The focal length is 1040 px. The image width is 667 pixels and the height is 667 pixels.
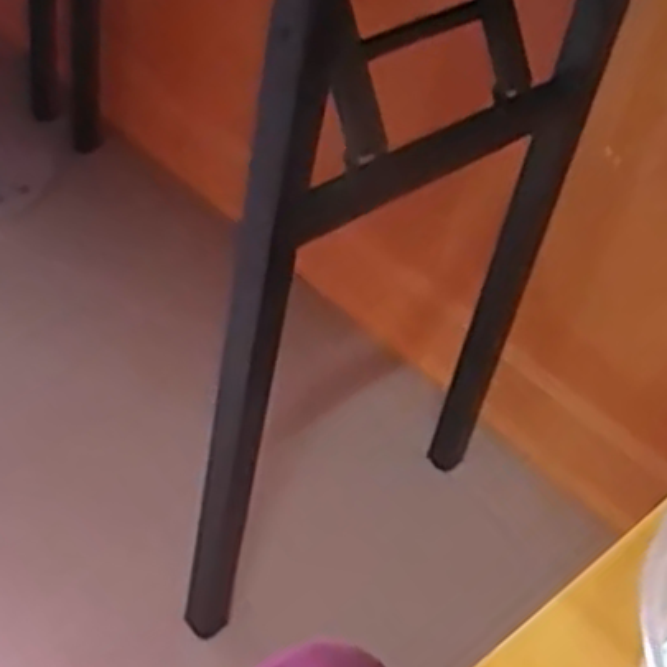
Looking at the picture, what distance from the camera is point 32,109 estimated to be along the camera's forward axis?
1.576m

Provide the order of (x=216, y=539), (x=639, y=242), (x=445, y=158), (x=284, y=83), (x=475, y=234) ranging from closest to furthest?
(x=284, y=83)
(x=445, y=158)
(x=216, y=539)
(x=639, y=242)
(x=475, y=234)

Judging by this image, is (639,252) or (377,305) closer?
(639,252)

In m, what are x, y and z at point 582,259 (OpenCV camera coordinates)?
(0.248, -0.076, 1.072)

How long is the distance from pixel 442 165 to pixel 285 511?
0.562 m

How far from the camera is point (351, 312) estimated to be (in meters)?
1.307

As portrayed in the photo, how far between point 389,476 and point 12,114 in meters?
0.816

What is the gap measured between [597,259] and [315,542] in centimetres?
45.5

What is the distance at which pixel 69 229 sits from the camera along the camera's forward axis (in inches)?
60.92

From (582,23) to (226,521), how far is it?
49.9 cm

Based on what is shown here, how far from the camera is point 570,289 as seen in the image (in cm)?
109.7

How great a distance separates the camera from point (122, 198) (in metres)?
1.589

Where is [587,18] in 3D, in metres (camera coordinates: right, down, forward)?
(0.203, -0.253, 0.837)

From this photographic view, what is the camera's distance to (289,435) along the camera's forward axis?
1.217 metres

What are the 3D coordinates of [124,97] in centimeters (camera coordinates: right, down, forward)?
(-32.5, -36.7, 157.4)

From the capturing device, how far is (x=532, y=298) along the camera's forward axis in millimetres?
1113

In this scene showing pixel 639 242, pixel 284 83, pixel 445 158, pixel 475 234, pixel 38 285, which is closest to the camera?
pixel 284 83

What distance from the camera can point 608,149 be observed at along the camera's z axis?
995 millimetres

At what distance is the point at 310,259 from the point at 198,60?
48.6 cm

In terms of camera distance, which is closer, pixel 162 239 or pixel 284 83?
pixel 284 83

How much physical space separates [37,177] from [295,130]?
3.312 feet

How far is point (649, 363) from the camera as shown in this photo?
112.3 centimetres

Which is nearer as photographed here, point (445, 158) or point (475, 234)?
point (445, 158)
